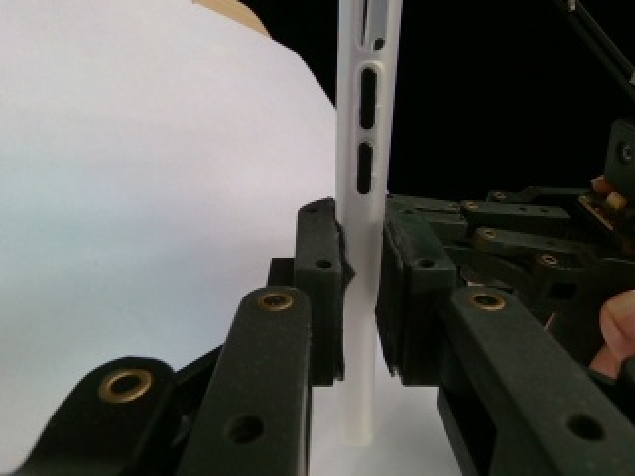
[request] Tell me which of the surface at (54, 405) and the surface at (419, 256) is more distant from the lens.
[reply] the surface at (54, 405)
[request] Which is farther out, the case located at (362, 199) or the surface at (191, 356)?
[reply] the surface at (191, 356)
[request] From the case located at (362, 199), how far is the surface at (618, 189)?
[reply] 13.9 cm
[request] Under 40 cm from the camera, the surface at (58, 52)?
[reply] yes
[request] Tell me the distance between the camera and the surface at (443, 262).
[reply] 8.5 cm
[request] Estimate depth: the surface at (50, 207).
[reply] 19.2 cm
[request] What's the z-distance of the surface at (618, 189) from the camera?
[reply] 17.5 cm
